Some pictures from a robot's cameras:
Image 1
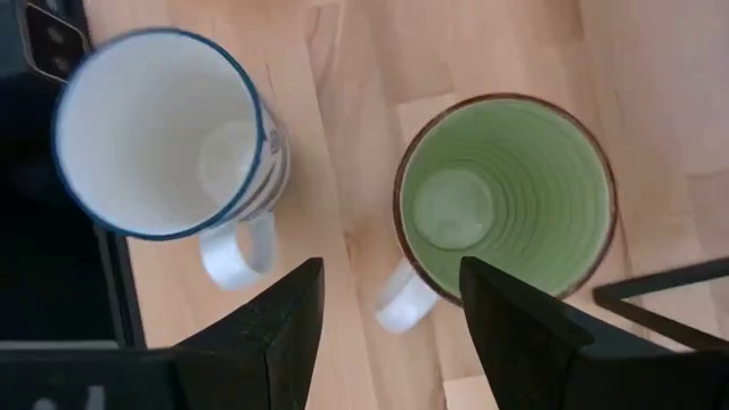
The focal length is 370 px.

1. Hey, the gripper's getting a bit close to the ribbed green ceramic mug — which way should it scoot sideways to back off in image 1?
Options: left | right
left
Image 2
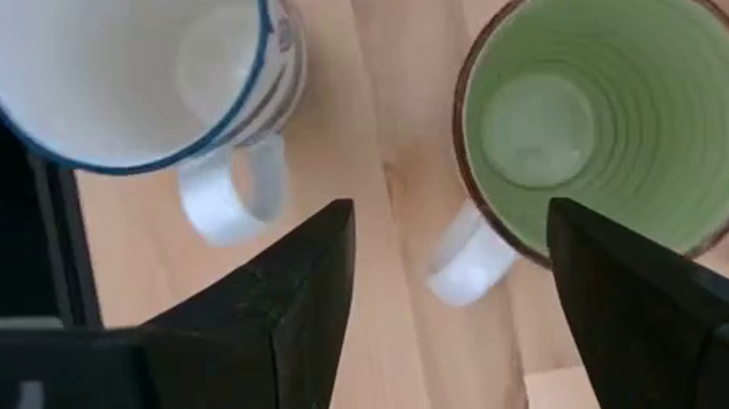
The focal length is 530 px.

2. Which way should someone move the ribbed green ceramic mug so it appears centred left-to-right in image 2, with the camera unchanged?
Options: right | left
left
